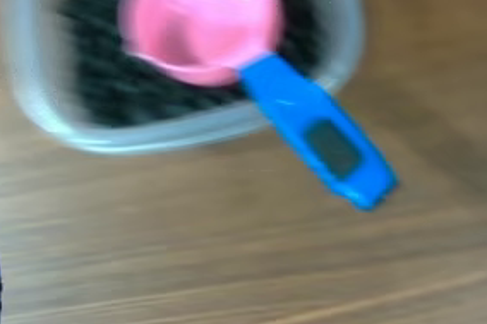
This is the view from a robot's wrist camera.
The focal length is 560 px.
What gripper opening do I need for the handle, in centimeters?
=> 2.6 cm
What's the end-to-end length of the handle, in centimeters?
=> 8.1 cm
